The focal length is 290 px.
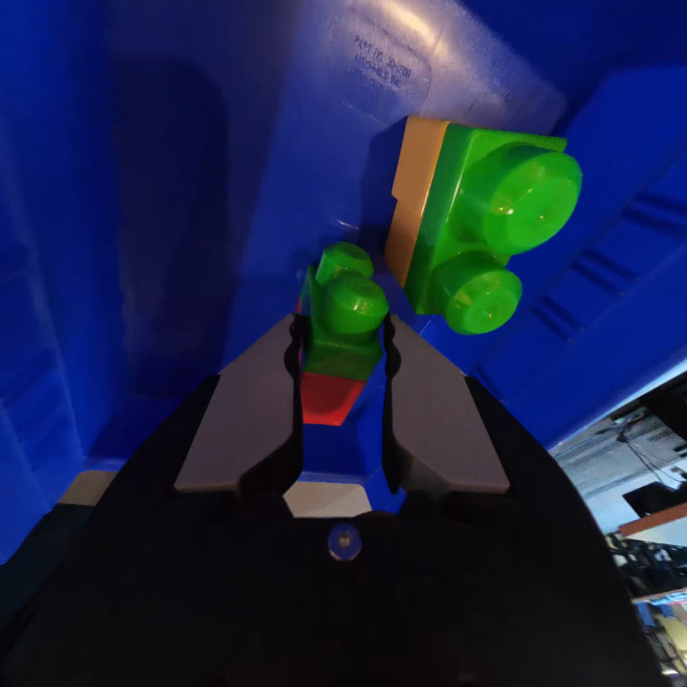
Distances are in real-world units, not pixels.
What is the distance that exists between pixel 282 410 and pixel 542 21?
6.65 inches

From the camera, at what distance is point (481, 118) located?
0.424 ft

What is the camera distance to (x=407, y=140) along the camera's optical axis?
0.12m

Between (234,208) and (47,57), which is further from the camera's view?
(234,208)

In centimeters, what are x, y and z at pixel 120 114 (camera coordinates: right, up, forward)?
(-8.8, 9.0, 11.3)

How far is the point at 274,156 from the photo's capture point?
0.424ft

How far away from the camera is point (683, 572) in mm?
3695

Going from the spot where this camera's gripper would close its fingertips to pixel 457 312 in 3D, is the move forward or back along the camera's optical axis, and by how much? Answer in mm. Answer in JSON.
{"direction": "back", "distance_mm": 53}

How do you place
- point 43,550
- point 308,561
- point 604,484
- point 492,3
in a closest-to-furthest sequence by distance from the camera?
point 308,561 → point 492,3 → point 43,550 → point 604,484

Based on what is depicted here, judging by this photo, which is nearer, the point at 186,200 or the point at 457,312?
the point at 457,312

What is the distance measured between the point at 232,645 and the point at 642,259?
155 millimetres

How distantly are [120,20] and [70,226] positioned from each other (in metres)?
0.07

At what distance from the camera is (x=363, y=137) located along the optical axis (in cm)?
12.9

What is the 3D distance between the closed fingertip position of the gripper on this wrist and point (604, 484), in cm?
399.3

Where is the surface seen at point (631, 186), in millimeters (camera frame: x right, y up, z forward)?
(109, 59, 109)

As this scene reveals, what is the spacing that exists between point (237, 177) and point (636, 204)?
0.529 ft

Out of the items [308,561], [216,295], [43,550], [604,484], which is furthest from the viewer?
[604,484]

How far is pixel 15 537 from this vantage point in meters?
0.13

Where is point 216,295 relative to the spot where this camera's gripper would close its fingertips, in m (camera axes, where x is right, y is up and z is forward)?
(-0.074, 0.014, 0.016)

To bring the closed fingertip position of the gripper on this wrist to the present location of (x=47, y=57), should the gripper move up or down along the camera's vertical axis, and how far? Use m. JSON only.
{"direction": "up", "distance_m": 0.067}

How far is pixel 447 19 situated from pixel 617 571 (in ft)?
0.56

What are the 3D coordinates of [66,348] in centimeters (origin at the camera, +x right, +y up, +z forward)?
(-12.3, -0.2, 12.8)

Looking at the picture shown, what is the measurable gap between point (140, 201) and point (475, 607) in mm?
179

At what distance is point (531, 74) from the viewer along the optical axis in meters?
0.12

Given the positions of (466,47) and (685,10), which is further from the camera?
(466,47)

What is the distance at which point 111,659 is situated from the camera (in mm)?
38

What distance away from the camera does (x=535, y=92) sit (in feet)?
0.41
